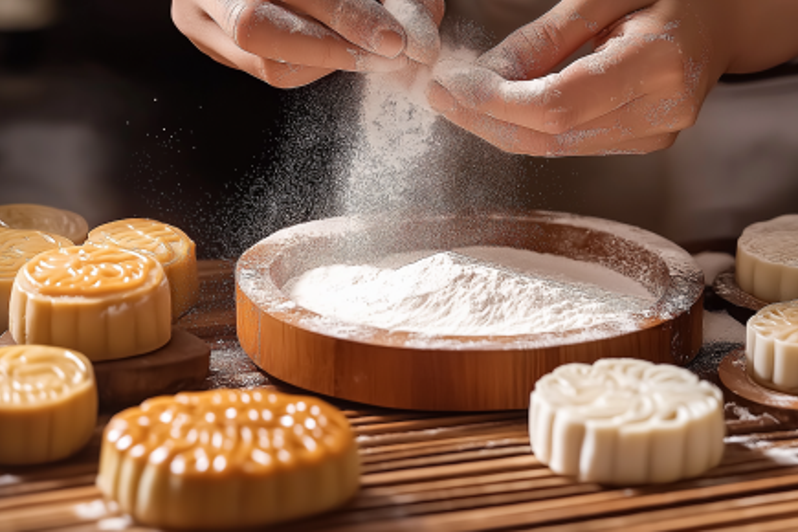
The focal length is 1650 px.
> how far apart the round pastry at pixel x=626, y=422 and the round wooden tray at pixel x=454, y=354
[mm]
71 millimeters.
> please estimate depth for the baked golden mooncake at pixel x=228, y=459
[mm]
500 millimeters.
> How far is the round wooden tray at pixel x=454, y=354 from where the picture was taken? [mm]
566 millimeters.
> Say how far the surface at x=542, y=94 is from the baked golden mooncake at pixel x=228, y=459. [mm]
195 millimeters.
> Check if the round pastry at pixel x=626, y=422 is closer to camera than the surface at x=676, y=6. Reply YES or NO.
YES.
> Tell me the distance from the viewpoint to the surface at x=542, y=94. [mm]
623 millimeters.
